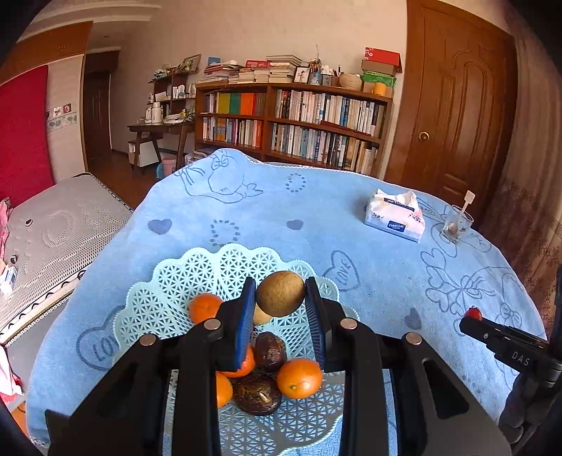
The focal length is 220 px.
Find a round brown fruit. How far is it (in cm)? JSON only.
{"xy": [280, 293], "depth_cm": 11.0}
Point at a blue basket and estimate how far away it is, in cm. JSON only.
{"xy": [175, 280], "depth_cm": 20.8}
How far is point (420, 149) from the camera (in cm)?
114.7
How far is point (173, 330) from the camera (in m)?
0.184
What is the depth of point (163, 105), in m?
2.015
